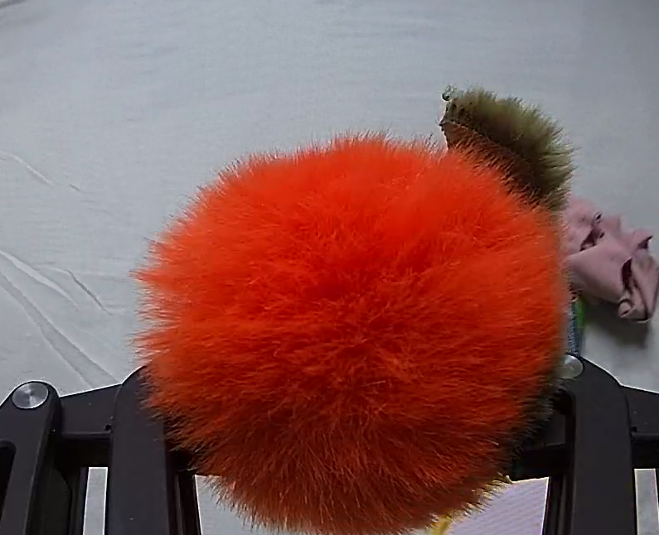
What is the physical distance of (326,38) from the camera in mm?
451

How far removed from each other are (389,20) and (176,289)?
18.60 inches

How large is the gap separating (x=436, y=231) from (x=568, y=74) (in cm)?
45.6

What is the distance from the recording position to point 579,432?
0.07 meters

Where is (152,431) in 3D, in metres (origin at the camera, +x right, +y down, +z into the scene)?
(-0.026, 0.026, 0.071)

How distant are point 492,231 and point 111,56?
1.638ft

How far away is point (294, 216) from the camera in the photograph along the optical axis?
6.4 cm

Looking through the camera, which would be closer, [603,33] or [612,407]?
[612,407]

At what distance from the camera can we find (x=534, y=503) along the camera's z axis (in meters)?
0.27

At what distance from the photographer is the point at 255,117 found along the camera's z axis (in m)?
0.41

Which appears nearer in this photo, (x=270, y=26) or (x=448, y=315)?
(x=448, y=315)

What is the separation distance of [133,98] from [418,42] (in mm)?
277

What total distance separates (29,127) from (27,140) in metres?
0.02

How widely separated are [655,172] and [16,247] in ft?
1.81

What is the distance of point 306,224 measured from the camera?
0.207 feet

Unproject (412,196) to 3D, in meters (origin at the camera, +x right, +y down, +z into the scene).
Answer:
(0.011, -0.009, 0.064)

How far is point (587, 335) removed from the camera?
12.66 inches

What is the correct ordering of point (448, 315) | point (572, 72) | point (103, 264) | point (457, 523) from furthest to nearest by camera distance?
1. point (572, 72)
2. point (103, 264)
3. point (457, 523)
4. point (448, 315)

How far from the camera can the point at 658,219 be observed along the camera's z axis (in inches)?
14.07

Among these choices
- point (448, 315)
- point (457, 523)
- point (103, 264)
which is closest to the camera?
point (448, 315)

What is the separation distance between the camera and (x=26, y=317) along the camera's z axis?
345mm

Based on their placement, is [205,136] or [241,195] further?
[205,136]

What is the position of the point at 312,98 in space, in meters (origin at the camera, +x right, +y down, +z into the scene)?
(-0.015, -0.145, 0.420)
